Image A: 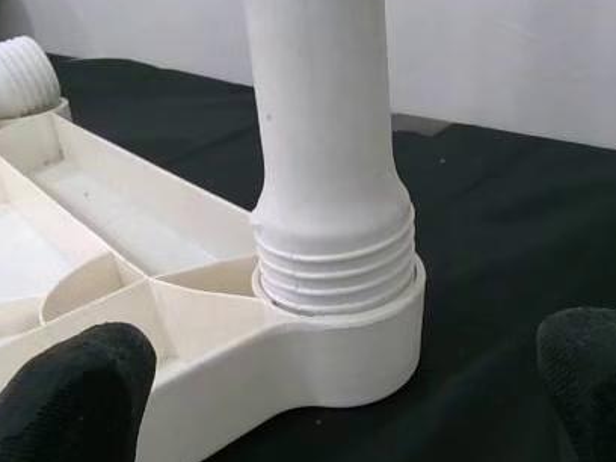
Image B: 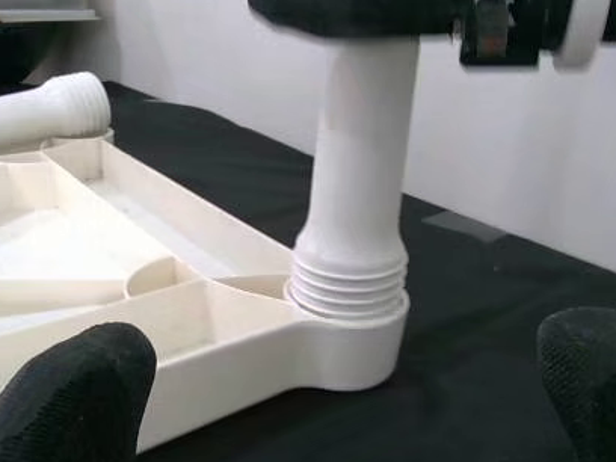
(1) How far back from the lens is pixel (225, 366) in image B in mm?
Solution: 265 mm
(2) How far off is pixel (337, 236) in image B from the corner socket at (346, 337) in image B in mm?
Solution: 47 mm
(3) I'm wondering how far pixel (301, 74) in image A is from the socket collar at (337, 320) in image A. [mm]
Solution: 81 mm
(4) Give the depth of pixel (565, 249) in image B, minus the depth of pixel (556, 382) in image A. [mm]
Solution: 385 mm
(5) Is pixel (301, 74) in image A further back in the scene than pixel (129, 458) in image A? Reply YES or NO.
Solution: YES
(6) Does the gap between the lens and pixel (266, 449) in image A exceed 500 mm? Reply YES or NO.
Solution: NO
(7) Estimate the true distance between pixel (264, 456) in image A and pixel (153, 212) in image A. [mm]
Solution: 192 mm
